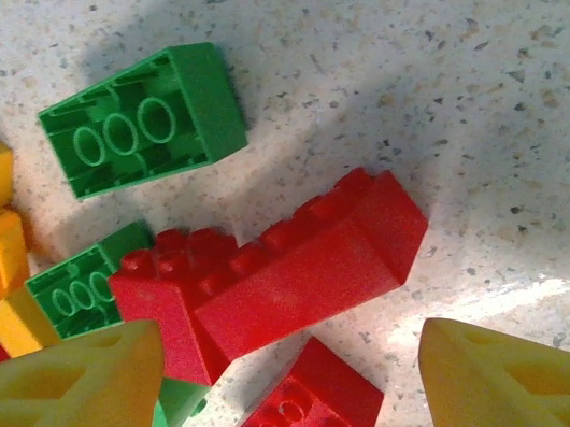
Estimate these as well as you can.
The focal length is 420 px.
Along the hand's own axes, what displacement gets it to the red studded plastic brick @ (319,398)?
1.0 cm to the right, 4.6 cm down and 2.0 cm forward
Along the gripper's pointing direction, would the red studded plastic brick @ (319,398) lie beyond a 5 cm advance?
no
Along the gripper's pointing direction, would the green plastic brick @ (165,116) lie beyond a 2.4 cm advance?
yes
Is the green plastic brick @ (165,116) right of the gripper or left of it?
left
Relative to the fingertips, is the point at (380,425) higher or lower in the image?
lower
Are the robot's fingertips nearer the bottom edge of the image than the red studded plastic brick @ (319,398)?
no
